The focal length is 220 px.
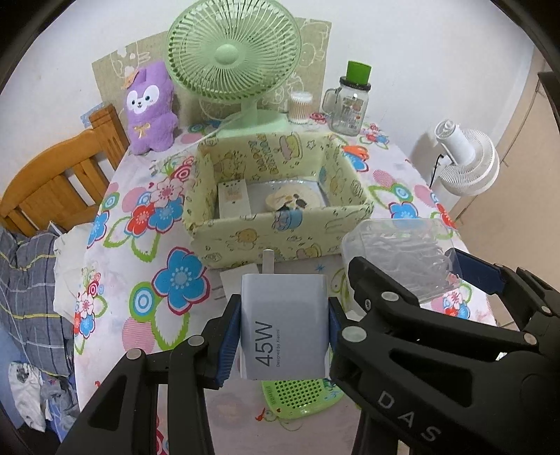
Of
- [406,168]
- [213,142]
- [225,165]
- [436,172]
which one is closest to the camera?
[213,142]

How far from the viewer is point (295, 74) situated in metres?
0.42

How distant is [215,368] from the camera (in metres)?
0.06

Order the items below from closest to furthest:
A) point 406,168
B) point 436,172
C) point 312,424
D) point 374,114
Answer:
1. point 312,424
2. point 406,168
3. point 374,114
4. point 436,172

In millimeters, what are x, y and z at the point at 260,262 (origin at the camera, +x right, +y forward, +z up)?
(-28, 267, -22)

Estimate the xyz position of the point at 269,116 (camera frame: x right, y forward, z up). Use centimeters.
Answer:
(-3.1, 45.0, 30.7)

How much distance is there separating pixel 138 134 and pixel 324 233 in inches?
18.23

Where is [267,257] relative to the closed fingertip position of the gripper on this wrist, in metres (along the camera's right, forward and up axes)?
(-0.009, 0.003, 0.027)

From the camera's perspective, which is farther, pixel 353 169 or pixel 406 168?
pixel 406 168

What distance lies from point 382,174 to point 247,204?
0.28 m

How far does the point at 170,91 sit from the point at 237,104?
0.602 ft

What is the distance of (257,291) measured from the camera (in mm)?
105

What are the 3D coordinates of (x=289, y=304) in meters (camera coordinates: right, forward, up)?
(0.004, 0.103, -0.029)

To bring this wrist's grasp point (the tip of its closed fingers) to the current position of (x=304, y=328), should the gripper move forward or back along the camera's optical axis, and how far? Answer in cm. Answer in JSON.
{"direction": "back", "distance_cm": 3.2}

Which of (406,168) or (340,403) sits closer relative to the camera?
(340,403)

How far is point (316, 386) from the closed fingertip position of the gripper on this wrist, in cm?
14.1

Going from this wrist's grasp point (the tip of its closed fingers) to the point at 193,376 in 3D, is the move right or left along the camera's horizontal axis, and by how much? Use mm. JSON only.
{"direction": "left", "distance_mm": 29}

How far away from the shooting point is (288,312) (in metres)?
0.10

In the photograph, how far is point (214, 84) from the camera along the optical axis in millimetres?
258

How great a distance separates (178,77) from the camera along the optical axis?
0.25 m

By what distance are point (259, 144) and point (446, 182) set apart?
70.4 cm

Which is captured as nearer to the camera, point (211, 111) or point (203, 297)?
point (203, 297)

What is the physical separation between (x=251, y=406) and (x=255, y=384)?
0.03 meters

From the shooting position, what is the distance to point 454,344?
0.05 metres

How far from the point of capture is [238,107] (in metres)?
0.47

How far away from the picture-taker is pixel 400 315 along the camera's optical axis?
6.1cm

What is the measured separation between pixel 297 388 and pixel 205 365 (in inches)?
6.94
